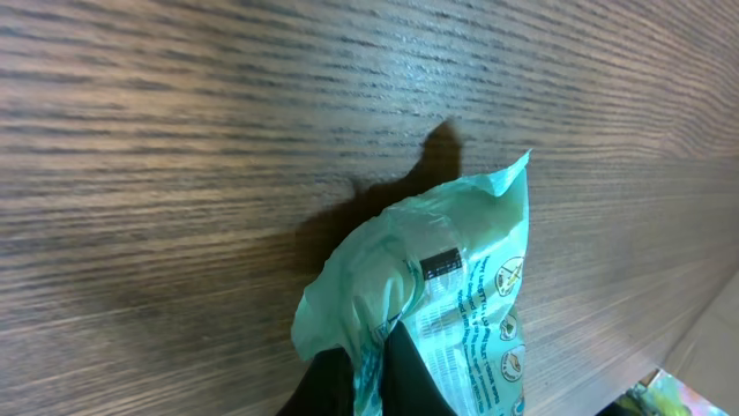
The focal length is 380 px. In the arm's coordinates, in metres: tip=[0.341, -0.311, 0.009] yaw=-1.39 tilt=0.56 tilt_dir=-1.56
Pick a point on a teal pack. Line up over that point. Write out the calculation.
Teal pack: pixel (424, 269)
Going straight down, the gripper lands at: (330, 292)
Offset right in the picture ~ 0.014 m
Offset up in the picture ~ 0.020 m
Picture right, in the arm's axes = (cos(yaw), sin(yaw)) = (cos(-1.39), sin(-1.39)) = (0.180, -0.984)
Picture up, in the arm's axes = (-sin(yaw), cos(yaw)) = (0.984, 0.180)
Move = offset right * picture right + offset up * picture up = 0.014 * (0.180, -0.984) + 0.020 * (0.984, 0.180) = (0.022, -0.010) m
New position = tip + move = (0.341, -0.311) + (0.022, -0.010) = (0.363, -0.321) m
Length of the move = sqrt(0.022**2 + (-0.010)**2) = 0.024 m
Lined up to begin with (within 0.02 m)? 0.024 >= 0.02, so no
